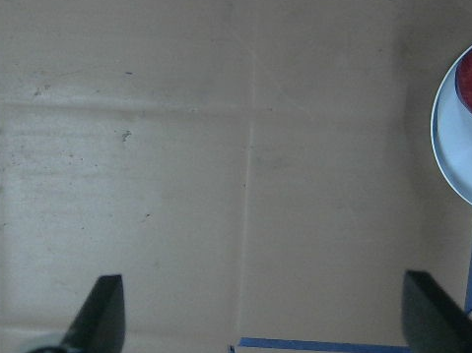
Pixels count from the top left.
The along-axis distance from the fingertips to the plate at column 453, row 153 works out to 275 millimetres.
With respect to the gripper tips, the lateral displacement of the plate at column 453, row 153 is 200 millimetres to the right.
